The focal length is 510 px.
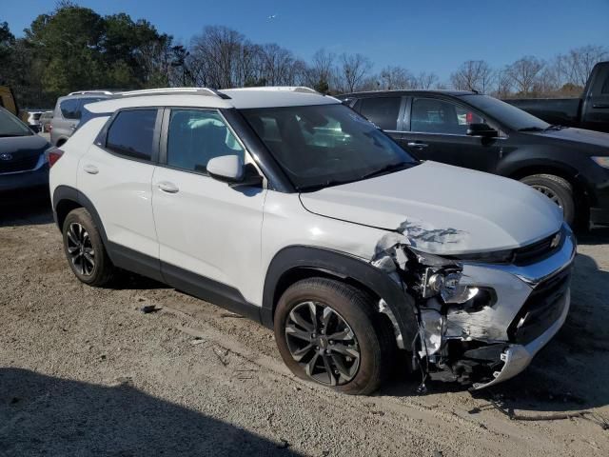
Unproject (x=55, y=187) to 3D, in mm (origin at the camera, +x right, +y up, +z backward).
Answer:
(-2390, 398, -4875)

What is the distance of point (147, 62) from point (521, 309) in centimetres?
5574

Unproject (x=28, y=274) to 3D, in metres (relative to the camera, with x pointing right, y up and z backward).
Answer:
(-2.88, -0.48, -5.28)

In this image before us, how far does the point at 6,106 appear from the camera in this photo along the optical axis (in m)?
15.3

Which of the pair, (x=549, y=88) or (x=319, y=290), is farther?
(x=549, y=88)

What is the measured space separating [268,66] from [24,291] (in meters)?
34.7

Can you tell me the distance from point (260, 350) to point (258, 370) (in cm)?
26

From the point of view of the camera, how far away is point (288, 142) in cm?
354

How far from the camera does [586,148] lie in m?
5.75

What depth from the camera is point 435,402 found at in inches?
118

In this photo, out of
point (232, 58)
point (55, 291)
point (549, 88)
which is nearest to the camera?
point (55, 291)

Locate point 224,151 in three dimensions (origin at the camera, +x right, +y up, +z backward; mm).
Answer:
(-560, 533, -3533)

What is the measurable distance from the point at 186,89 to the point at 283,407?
2.49 meters

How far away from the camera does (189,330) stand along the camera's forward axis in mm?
3951

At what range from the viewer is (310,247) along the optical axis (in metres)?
2.89

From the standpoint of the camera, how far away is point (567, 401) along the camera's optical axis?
298cm

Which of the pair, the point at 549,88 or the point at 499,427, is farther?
the point at 549,88

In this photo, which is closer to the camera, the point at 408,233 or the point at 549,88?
the point at 408,233

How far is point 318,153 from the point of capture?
11.8 feet

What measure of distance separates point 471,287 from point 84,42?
187 ft

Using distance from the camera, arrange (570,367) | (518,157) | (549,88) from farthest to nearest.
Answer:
1. (549,88)
2. (518,157)
3. (570,367)

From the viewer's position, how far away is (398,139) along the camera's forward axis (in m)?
6.90

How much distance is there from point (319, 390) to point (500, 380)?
1066 millimetres
